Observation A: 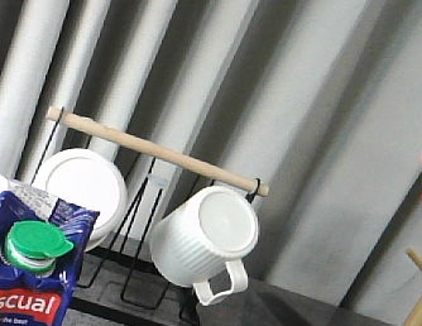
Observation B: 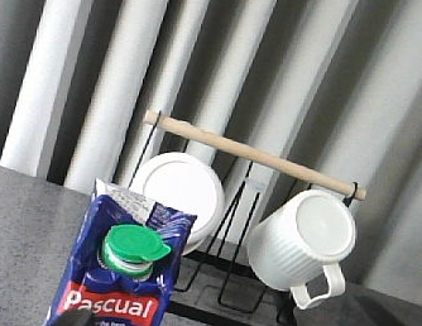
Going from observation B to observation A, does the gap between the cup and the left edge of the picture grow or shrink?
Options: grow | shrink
shrink
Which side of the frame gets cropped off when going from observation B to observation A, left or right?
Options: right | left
left
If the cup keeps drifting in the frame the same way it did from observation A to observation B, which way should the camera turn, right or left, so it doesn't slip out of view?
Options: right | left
right
